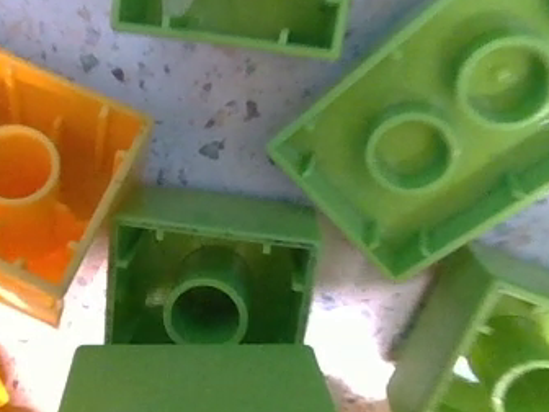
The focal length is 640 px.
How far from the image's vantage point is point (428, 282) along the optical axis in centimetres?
12.0

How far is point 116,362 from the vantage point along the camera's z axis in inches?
3.10

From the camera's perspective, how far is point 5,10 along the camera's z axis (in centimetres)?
10.8

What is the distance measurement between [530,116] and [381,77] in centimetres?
2.1

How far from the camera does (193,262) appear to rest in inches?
4.08

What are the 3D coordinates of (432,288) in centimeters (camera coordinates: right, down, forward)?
(2.8, 1.5, 12.0)

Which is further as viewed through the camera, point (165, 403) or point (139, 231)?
point (139, 231)

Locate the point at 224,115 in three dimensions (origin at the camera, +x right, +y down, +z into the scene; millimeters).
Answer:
(-9, -16, 113)

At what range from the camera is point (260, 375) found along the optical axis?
78mm

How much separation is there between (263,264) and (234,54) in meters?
0.036

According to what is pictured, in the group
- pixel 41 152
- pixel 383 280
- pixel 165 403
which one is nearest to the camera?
pixel 165 403

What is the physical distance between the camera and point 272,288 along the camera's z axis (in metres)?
0.108

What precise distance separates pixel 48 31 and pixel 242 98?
3.6cm

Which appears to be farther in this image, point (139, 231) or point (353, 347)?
point (353, 347)

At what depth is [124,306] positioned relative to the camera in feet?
0.336

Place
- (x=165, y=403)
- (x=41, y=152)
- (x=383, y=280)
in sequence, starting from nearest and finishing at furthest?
(x=165, y=403) < (x=41, y=152) < (x=383, y=280)

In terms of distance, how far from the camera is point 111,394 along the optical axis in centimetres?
7.3

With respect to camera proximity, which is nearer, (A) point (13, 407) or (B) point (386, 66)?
(B) point (386, 66)

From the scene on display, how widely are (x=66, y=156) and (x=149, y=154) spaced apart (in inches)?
0.62

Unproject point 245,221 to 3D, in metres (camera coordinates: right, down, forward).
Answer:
(-0.005, 0.002, 0.101)

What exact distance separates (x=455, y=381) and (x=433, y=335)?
1.6cm

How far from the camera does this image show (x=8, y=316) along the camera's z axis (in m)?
0.123

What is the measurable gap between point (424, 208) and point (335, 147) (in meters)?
0.017
